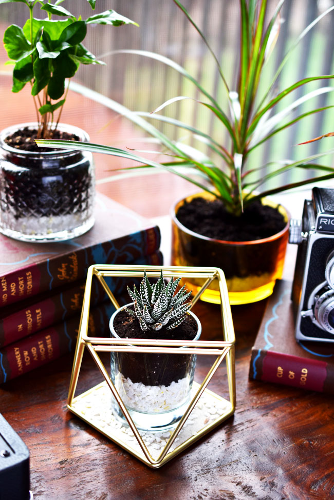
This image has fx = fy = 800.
physical length of the gold metal rod located at 154,342: 113 mm
the brass himmeli holder width across: 126 mm
the glass cup with soil located at 154,371 grasp width: 67 mm
required jaw opening for the gold planter pot located at 232,258: 114 mm
